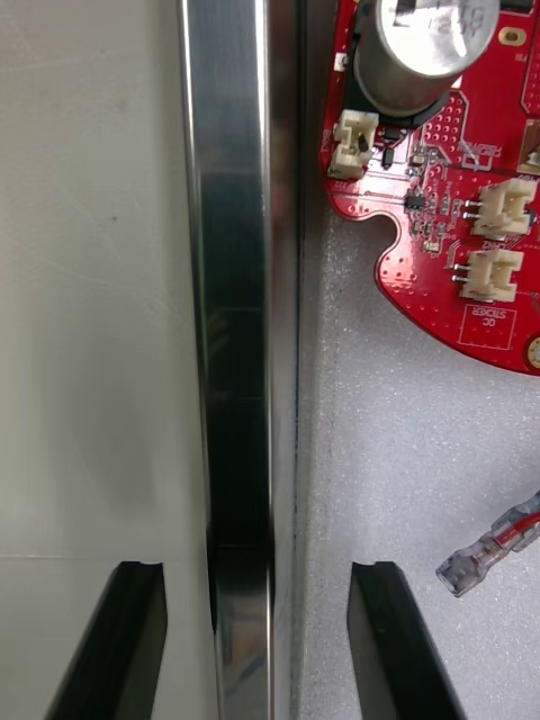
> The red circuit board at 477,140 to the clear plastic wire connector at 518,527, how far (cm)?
8.3
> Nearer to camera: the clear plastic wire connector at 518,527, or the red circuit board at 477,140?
red circuit board
